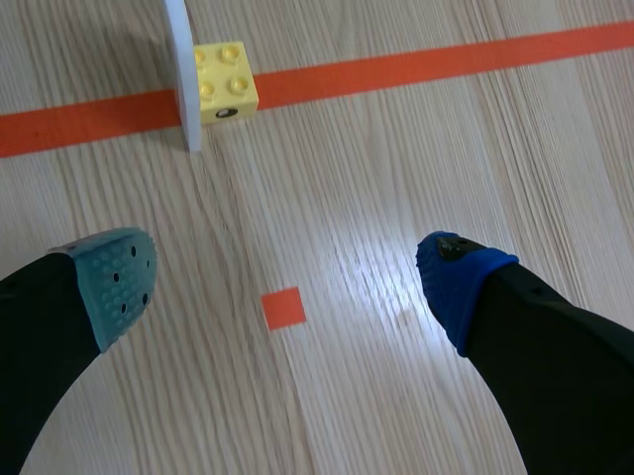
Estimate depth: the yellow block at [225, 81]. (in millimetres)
185 mm
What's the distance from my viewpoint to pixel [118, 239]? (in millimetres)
104 mm
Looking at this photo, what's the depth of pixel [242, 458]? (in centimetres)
19.2 cm
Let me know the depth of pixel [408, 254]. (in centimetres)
22.5 cm
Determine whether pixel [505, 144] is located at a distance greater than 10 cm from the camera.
yes
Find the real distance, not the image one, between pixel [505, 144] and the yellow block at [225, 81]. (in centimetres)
17.7 cm
